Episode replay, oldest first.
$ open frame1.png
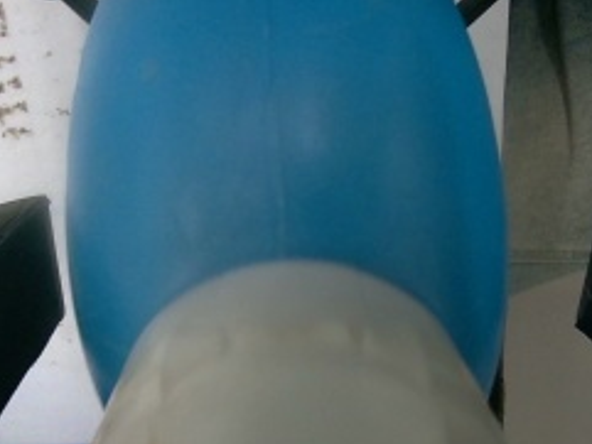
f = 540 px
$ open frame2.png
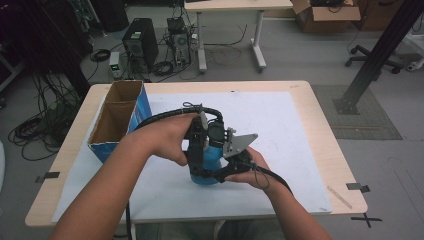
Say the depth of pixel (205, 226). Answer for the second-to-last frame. approximately 7.2 centimeters
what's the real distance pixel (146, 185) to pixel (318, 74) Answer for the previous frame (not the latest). approximately 2.8 centimeters
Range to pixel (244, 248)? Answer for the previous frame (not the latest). approximately 7.2 centimeters
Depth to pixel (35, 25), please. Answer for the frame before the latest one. approximately 23.0 centimeters
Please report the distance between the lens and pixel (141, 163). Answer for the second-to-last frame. approximately 7.3 centimeters
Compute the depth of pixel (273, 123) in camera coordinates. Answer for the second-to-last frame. approximately 7.0 centimeters
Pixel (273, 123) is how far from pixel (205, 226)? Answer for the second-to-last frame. approximately 1.7 centimeters
